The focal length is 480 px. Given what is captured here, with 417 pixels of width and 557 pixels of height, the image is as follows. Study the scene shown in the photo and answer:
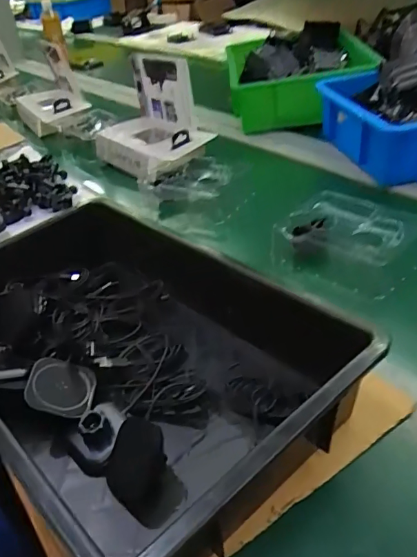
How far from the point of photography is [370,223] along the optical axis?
2.095 feet

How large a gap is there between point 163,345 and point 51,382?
119 mm

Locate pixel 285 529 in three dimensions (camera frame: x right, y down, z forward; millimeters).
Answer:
(57, 189, 345)

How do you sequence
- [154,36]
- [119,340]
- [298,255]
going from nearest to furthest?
[119,340], [298,255], [154,36]

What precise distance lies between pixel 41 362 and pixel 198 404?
0.510 ft

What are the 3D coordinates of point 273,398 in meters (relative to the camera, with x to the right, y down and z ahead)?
(0.058, 0.108, 0.422)

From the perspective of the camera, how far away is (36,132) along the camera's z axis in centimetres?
121.1

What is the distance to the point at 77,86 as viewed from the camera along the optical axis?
1541mm

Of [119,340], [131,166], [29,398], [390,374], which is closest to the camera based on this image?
[29,398]

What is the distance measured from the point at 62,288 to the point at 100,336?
10.0 centimetres

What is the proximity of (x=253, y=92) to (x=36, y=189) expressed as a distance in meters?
0.445

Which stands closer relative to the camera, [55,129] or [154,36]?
[55,129]

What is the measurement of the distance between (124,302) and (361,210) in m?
0.334

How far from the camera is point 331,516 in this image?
1.159 feet

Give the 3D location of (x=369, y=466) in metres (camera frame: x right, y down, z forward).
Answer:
(0.131, 0.154, 0.385)

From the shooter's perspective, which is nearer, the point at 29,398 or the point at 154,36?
the point at 29,398

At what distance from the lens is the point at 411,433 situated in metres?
0.407

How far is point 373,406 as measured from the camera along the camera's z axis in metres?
0.422

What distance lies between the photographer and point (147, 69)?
934 mm

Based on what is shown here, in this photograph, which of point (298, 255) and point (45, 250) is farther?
point (298, 255)

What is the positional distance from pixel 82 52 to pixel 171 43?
2.193 feet

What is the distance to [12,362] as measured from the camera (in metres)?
0.450

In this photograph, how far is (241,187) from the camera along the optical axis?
0.796m
